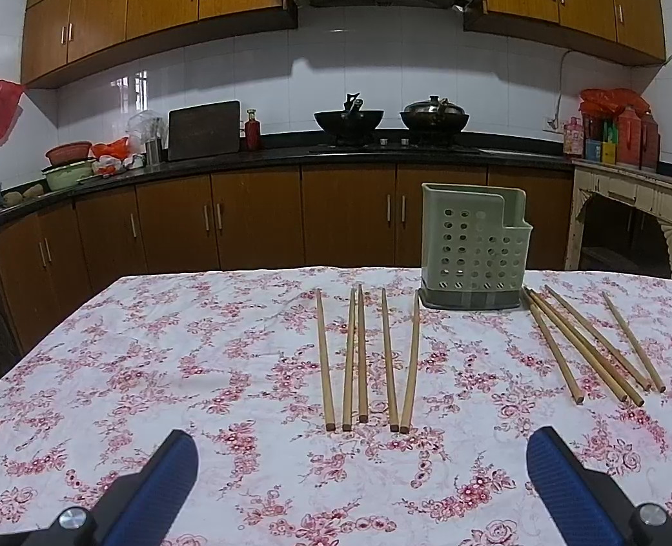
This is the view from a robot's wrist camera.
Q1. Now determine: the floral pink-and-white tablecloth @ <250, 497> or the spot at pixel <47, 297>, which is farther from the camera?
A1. spot at pixel <47, 297>

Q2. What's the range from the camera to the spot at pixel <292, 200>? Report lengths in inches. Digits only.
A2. 63.5

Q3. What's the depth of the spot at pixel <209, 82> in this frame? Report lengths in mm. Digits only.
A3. 1979

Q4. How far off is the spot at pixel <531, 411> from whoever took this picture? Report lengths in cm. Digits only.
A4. 28.0

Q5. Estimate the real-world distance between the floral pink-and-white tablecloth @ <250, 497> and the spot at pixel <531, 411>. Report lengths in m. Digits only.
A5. 0.227

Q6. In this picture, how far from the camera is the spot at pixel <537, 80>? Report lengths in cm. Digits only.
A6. 187.0

